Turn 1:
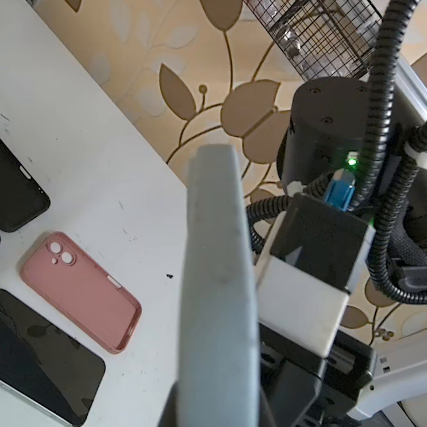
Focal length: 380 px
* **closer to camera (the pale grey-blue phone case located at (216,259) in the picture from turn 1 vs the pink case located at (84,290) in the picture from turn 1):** The pale grey-blue phone case
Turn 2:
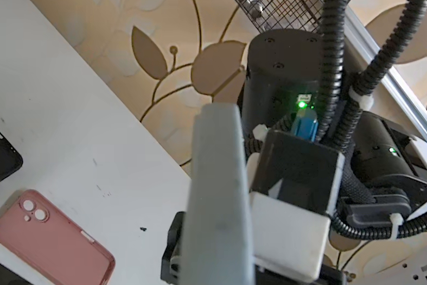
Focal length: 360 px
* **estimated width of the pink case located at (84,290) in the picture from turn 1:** 0.073 m
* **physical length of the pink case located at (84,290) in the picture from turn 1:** 0.154 m
